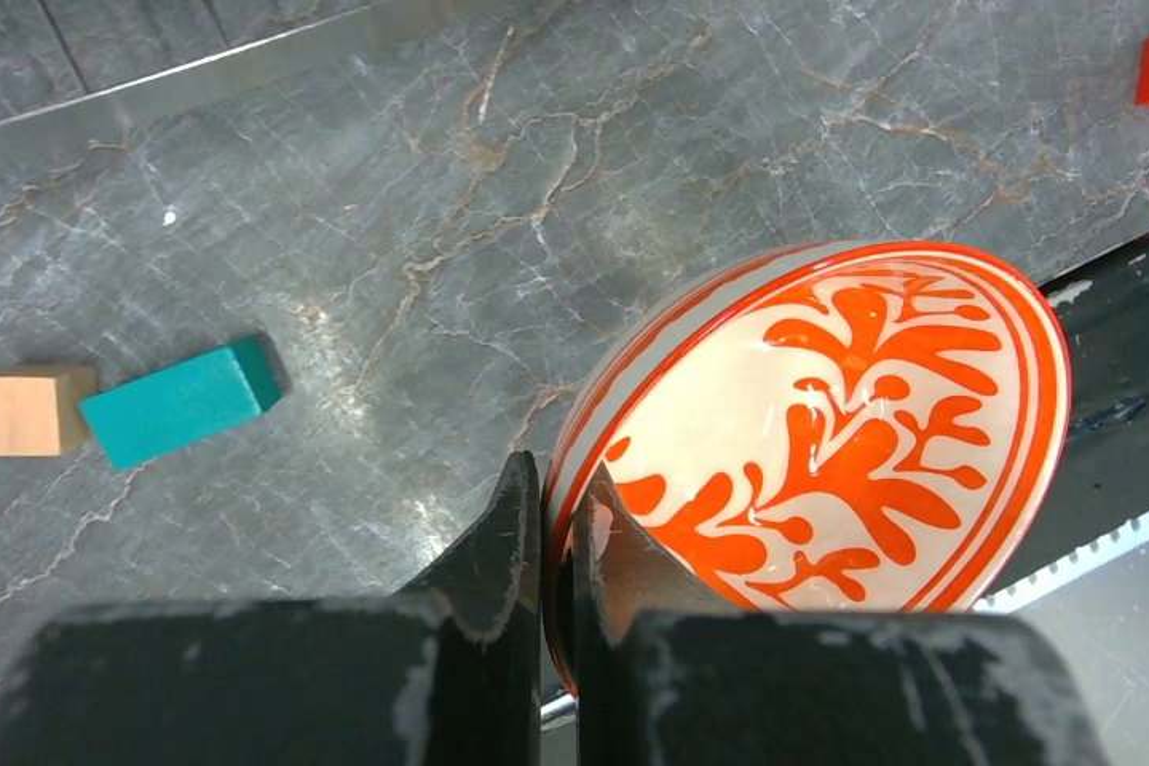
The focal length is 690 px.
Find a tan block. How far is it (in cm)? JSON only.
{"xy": [24, 422], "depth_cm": 20.9}
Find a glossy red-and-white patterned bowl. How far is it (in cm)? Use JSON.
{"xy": [819, 415], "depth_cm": 17.4}
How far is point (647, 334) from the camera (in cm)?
11.5
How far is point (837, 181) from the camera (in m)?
0.26
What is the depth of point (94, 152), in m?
0.22
